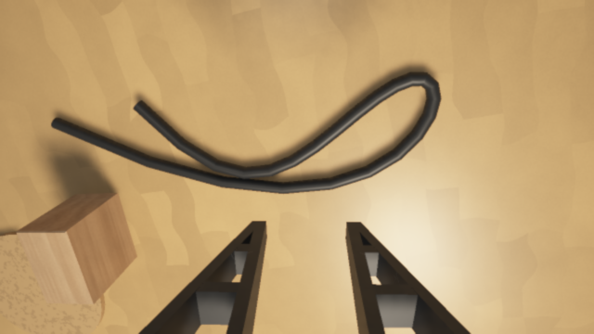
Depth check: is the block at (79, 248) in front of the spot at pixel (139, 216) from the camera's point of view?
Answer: Yes
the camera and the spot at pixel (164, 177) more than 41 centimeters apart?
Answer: No
